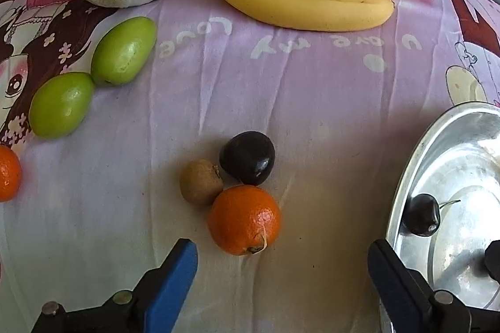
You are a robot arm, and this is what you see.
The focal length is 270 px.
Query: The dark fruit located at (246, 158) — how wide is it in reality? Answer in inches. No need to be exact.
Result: 1 inch
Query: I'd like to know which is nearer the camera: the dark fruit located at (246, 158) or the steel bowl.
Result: the dark fruit
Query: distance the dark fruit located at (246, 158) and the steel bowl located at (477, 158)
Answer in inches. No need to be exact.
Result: 8 inches
